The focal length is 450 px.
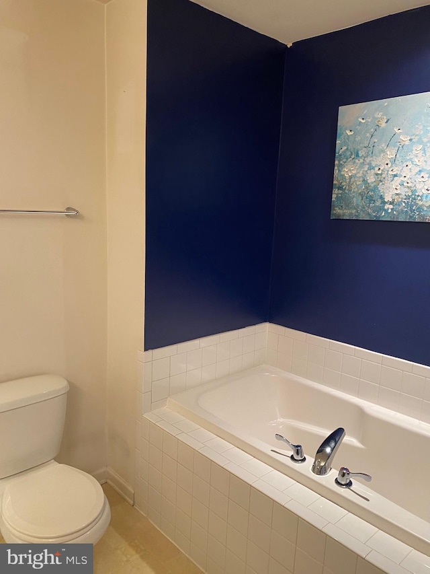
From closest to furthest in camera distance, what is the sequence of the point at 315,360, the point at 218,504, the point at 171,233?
the point at 218,504
the point at 171,233
the point at 315,360

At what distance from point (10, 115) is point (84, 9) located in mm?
619

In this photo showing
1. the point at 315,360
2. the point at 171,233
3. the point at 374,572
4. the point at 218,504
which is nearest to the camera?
the point at 374,572

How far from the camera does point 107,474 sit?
8.11 feet

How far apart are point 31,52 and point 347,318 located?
6.43ft

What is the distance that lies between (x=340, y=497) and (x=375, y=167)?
4.89 feet

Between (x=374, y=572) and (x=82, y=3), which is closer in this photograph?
(x=374, y=572)

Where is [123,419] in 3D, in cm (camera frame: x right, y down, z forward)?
(-48, 69, 232)

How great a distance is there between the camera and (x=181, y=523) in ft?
6.55

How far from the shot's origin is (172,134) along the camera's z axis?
2.07 meters

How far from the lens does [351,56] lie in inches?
88.9

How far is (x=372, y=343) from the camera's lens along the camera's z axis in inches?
90.6

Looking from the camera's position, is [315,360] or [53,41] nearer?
[53,41]

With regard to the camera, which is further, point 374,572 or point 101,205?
point 101,205

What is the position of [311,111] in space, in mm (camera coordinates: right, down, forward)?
(531, -966, 2457)

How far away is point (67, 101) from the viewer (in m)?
2.05

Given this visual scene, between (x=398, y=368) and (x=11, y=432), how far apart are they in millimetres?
1797

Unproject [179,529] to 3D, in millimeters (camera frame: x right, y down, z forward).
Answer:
(-159, 1091, 2012)

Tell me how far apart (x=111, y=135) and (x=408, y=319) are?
1.69 m

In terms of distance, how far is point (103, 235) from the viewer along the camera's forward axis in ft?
7.47

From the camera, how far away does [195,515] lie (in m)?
1.91

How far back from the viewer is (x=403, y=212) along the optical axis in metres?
2.10

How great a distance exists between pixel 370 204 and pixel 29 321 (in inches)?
68.4
